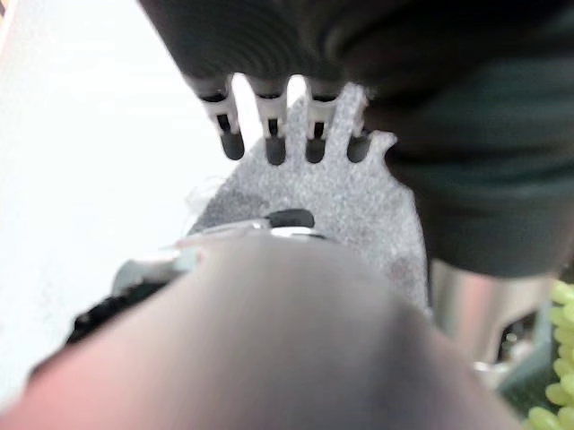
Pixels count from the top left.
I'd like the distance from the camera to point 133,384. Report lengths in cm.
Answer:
8.0 cm.
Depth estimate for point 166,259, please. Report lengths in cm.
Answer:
16.1 cm.
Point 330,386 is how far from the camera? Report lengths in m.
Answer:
0.082 m.
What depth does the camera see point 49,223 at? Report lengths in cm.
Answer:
65.1 cm.
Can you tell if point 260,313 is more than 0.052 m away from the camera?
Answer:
Yes.
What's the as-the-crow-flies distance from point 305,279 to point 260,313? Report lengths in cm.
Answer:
3.4 cm.
